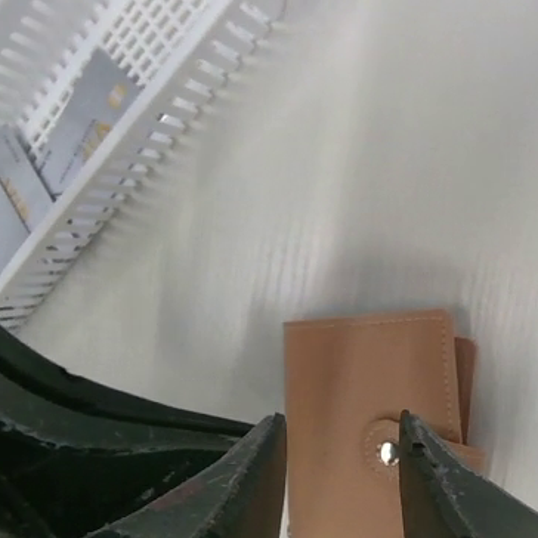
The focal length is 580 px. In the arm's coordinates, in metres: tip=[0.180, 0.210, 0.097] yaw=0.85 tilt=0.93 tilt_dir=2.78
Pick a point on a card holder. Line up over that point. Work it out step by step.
Card holder: pixel (359, 371)
Spot straight below the gripper: (426, 399)
Offset right in the picture ≈ -0.026 m
Offset up in the picture ≈ 0.009 m
Picture right, in the arm's axes = (cos(yaw), sin(yaw)) = (cos(0.85), sin(0.85)) = (0.660, 0.751)
Picture up, in the arm's axes = (-sin(yaw), cos(yaw)) = (-0.751, 0.660)
Move = offset right × picture right + offset up × picture up = -0.026 × (0.660, 0.751) + 0.009 × (-0.751, 0.660) = (-0.024, -0.014) m
Target = tip + move = (0.180, 0.210) + (-0.024, -0.014) = (0.156, 0.196) m
Distance to move = √((-0.024)² + (-0.014)²) = 0.028 m
Lined up already (within 0.02 m)? 0.028 ≥ 0.02, so no
